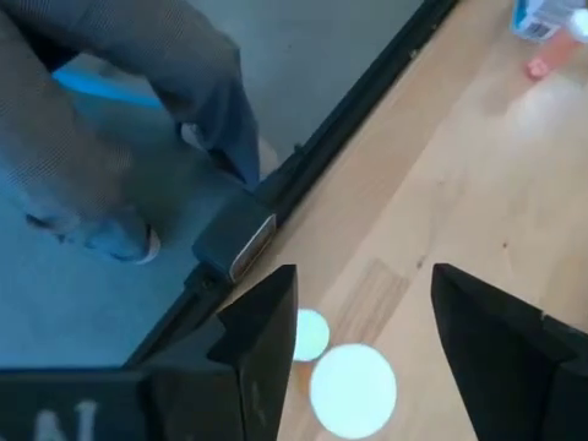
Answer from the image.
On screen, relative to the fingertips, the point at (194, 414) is lower.
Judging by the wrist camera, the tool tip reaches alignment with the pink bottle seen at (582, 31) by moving up.
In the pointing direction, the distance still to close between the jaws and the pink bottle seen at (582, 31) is 0.25 m.
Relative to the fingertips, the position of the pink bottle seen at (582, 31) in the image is higher.
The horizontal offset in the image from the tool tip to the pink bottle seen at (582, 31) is 0.19 m right.
